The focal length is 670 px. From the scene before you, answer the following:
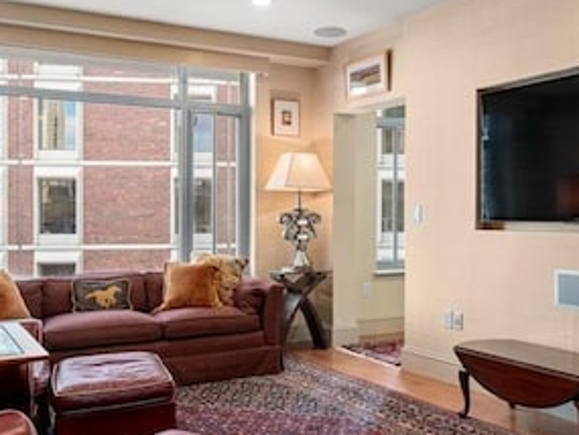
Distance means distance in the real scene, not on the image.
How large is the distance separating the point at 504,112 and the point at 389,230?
2702 mm

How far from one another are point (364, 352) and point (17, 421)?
3.72 meters

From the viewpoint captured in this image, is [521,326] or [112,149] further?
[112,149]

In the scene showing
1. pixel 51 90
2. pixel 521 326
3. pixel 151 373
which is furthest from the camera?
pixel 51 90

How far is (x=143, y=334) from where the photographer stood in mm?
4456

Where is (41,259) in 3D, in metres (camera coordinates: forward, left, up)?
(5.37, 1.90, -0.33)

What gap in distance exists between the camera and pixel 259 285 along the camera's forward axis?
4943 mm

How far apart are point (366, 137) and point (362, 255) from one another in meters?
1.07

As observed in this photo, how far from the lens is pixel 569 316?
11.5ft

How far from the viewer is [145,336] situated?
4.46 meters

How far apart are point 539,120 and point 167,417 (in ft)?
8.40

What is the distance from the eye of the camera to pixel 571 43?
11.6ft

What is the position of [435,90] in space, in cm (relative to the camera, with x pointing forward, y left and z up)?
(455, -102, 88)

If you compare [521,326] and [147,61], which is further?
[147,61]

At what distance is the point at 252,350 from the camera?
4754 millimetres

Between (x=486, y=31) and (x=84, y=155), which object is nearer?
(x=486, y=31)

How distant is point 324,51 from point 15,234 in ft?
9.47

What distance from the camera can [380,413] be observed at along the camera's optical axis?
12.1ft

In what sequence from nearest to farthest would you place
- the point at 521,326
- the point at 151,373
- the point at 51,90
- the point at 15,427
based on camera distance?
the point at 15,427 < the point at 151,373 < the point at 521,326 < the point at 51,90

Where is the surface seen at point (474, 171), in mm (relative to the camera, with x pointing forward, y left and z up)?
(4214, -1198, 294)

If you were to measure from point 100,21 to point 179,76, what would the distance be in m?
0.90

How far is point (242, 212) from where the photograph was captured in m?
5.95

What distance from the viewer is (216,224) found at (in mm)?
5918
